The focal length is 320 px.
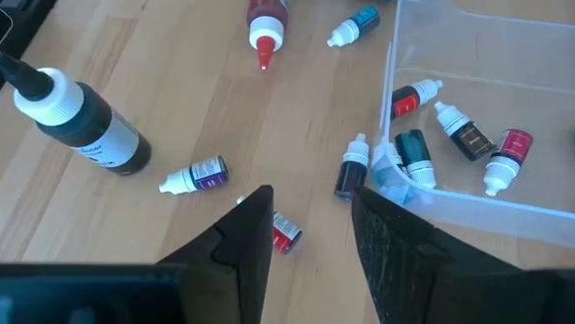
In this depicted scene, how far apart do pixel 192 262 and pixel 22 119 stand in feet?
0.948

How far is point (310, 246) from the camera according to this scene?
218 millimetres

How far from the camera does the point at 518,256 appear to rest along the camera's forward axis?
212 mm

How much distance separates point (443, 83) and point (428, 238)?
0.225 meters

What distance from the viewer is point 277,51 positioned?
0.276 metres

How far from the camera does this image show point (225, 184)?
9.25 inches

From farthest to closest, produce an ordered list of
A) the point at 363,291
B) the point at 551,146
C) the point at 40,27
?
1. the point at 40,27
2. the point at 551,146
3. the point at 363,291

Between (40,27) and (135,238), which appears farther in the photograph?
(40,27)

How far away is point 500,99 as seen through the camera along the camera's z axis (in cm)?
25.4

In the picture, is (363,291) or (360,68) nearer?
(363,291)

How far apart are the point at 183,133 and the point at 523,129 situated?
10.26 inches

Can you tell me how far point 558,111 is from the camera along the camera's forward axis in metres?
0.248

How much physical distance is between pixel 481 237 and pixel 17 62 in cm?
27.9

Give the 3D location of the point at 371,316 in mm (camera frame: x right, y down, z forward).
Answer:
(53, 96, 202)

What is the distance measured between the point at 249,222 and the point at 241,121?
0.598 ft

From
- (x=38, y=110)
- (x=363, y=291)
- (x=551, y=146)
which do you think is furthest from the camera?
(x=551, y=146)

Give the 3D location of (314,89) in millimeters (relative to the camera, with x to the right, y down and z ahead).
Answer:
(22, -59, 261)

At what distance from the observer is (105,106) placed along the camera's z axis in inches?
7.34

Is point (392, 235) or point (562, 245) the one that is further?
point (562, 245)

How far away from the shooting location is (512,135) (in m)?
0.219

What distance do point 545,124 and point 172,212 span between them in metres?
0.286

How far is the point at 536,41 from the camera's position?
0.746 feet

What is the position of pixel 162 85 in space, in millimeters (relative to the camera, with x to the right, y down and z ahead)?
(-105, -65, 267)
